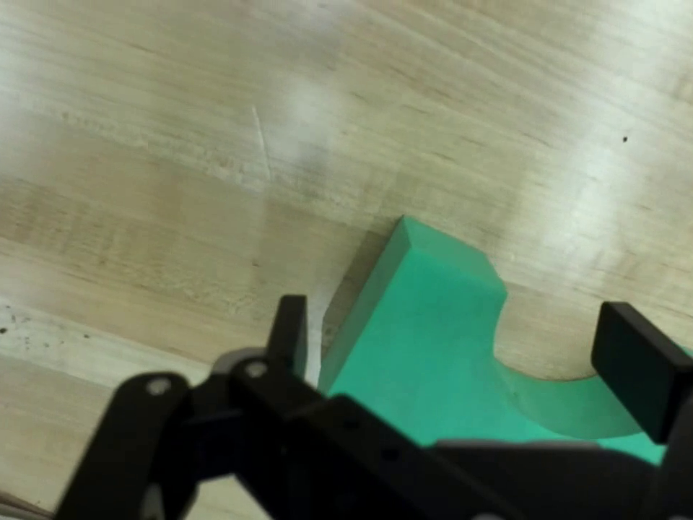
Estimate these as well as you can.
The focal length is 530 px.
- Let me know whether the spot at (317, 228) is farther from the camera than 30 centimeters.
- No.
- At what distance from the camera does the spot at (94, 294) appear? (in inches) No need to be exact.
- Somewhere near 8 inches.
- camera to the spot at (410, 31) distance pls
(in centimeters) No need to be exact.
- 18 centimeters from the camera.
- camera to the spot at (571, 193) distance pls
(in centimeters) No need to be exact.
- It's 19 centimeters away.
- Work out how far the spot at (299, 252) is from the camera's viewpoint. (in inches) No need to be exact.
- I'd estimate 8 inches.
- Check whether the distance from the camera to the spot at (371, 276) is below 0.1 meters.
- No.
